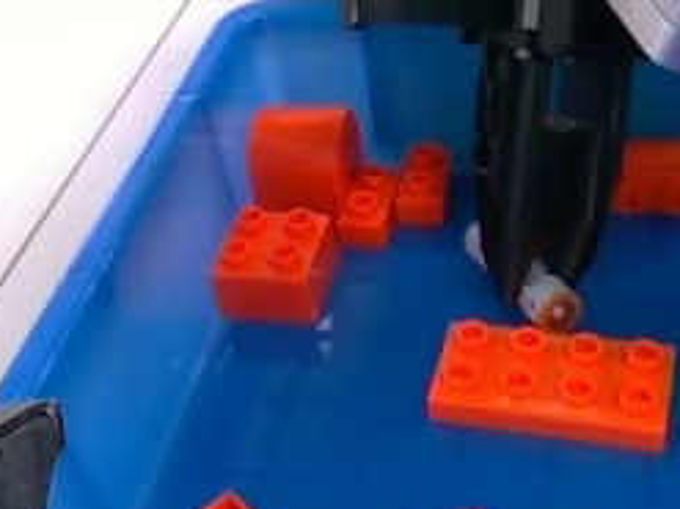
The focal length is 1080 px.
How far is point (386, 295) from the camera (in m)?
0.328
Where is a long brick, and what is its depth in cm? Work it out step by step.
Position in the image: (551, 381)
Opposite edges: (437, 366), (669, 399)
Span in the image = √((669 − 437)² + (399 − 366)²) = 234 px
Actual span ≈ 6.0 cm
Distance from the camera = focal length × actual span / span in the image = 1080 × 6.0 / 234 = 27.7 cm
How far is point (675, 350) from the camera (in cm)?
29.6
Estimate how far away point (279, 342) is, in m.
0.321
